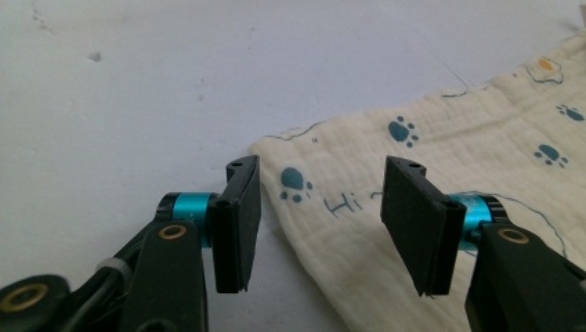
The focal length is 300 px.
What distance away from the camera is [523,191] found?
13.3 cm

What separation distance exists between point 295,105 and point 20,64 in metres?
0.132

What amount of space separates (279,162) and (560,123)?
17.5cm

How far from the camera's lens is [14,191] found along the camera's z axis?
0.110m

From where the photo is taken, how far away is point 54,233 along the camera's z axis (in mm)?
104

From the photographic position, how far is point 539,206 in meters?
0.127

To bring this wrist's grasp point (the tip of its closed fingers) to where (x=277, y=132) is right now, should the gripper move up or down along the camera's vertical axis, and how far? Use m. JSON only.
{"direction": "up", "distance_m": 0.024}

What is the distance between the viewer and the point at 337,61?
176mm

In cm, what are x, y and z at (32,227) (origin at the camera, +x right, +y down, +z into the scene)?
(-9.1, 2.1, 10.4)

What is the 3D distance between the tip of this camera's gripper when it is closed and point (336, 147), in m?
0.022

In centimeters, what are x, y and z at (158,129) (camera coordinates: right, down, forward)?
(-6.0, -1.6, 13.3)

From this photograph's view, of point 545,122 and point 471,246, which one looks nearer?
point 471,246

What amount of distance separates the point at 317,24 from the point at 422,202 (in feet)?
0.508

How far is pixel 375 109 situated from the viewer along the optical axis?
0.157 m

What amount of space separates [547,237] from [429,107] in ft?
0.268

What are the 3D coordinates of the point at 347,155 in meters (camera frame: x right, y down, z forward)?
(0.022, -0.004, 0.124)

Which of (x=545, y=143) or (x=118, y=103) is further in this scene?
(x=545, y=143)

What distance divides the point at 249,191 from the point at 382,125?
0.093 meters

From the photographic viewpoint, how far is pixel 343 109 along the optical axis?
15.6 centimetres

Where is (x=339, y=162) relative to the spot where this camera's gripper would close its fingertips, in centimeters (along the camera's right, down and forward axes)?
(0.9, -0.9, 0.7)

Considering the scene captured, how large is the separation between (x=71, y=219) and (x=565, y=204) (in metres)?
0.212

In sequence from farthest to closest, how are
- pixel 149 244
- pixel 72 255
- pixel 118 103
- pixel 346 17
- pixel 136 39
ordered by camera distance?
pixel 346 17
pixel 136 39
pixel 118 103
pixel 72 255
pixel 149 244

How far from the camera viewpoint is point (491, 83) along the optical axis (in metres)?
0.186

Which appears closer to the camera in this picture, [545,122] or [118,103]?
[118,103]

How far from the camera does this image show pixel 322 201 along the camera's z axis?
0.105m

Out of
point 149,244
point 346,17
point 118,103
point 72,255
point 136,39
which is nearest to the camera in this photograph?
point 149,244

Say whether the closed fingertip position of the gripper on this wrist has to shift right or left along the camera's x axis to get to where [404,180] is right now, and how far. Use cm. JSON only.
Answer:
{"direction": "right", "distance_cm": 2.2}
